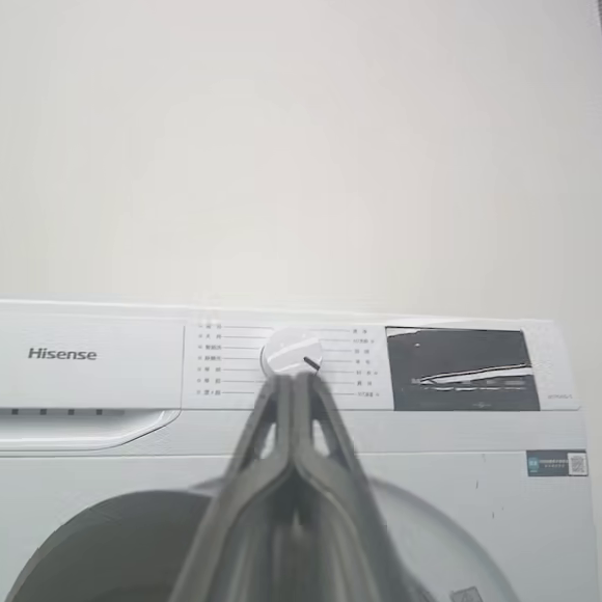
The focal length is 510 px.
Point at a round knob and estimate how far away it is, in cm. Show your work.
Pixel: (291, 353)
Edge pixels: (262, 351), (322, 351)
Size in pixels = 322 - 262 = 60 px
Real size: about 5.7 cm
Depth = focal length * real size / size in pixels = 510 * 5.7 / 60 = 48.5 cm
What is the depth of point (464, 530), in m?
0.479
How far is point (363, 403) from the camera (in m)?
0.481
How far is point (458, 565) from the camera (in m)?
0.486
